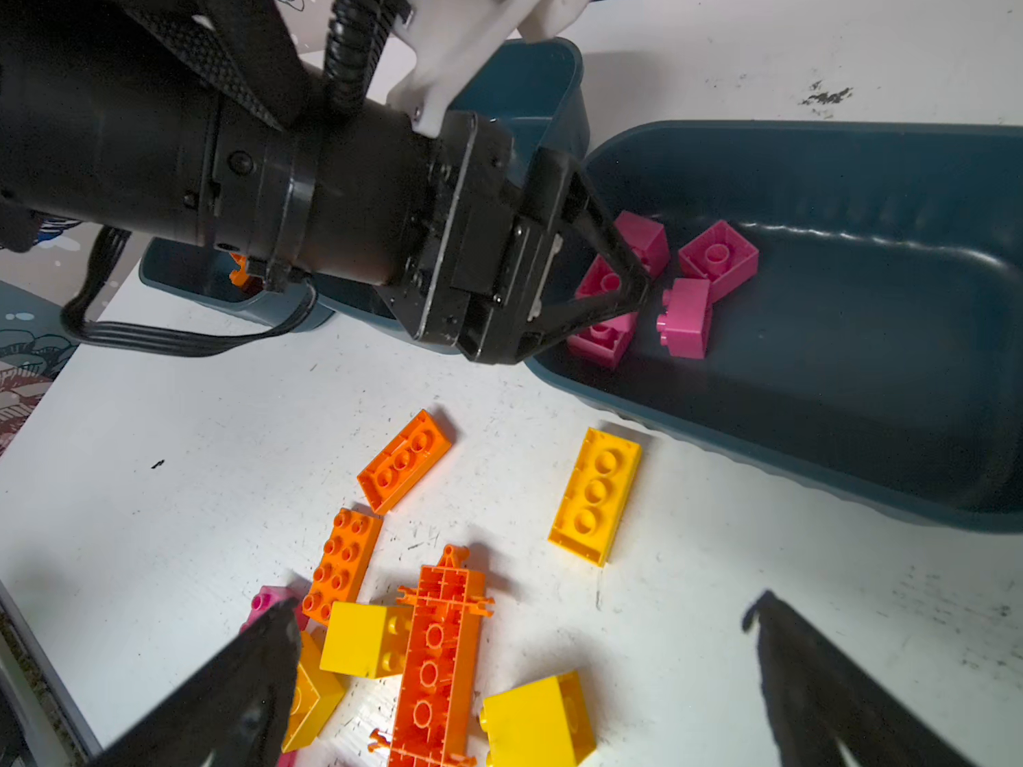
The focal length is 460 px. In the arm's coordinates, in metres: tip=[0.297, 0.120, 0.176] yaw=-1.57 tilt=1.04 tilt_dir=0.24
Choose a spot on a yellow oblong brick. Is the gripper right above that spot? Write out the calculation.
Yellow oblong brick: at (593, 494)
Spot straight below the gripper: (654, 633)
Offset right in the image ≈ -0.022 m
Offset up in the image ≈ 0.063 m
Image right, in the arm's axes = (cos(yaw), sin(yaw)) = (cos(-1.57), sin(-1.57)) = (0.001, -1.000)
Image up, in the arm's axes = (-sin(yaw), cos(yaw)) = (1.000, 0.001)
Move = offset right · image right + offset up · image up = -0.022 · (0.001, -1.000) + 0.063 · (1.000, 0.001) = (0.063, 0.022) m
Target = tip + move = (0.297, 0.120) + (0.063, 0.022) = (0.360, 0.142) m
Distance to move = √(0.063² + 0.022²) = 0.067 m
Lined up (within 0.02 m)? 0.067 ≥ 0.02, so no
